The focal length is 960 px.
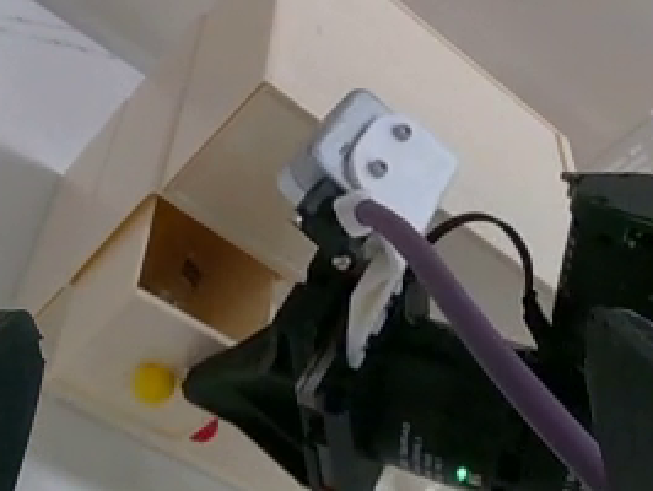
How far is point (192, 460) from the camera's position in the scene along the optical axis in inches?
22.38

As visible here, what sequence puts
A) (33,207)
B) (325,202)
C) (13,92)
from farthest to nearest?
1. (13,92)
2. (33,207)
3. (325,202)

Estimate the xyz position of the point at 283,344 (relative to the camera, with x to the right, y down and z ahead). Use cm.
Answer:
(-1.5, 3.4, 33.7)

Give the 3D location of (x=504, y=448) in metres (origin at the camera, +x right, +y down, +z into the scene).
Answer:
(0.059, 0.067, 0.318)

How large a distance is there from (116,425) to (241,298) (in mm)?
132

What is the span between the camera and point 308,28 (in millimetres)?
450

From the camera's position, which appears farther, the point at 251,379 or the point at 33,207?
the point at 33,207

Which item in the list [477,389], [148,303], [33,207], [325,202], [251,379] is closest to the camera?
[325,202]

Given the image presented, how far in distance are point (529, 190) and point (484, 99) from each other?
0.217 ft

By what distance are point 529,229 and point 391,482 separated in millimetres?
273

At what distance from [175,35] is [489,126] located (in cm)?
34.1

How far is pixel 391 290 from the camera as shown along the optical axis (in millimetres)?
308

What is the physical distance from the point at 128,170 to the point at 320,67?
11.9 cm

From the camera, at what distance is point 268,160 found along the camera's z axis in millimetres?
421

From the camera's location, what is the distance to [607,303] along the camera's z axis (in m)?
0.295

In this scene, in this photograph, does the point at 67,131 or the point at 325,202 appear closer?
the point at 325,202

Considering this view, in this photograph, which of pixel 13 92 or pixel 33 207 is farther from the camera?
pixel 13 92

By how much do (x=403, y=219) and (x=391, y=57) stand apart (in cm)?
23.1

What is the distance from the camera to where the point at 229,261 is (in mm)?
474

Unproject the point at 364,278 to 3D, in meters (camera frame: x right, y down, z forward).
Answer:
(0.012, 0.010, 0.308)

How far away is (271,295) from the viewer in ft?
1.533

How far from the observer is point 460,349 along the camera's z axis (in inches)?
12.96

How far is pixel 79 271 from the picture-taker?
470mm
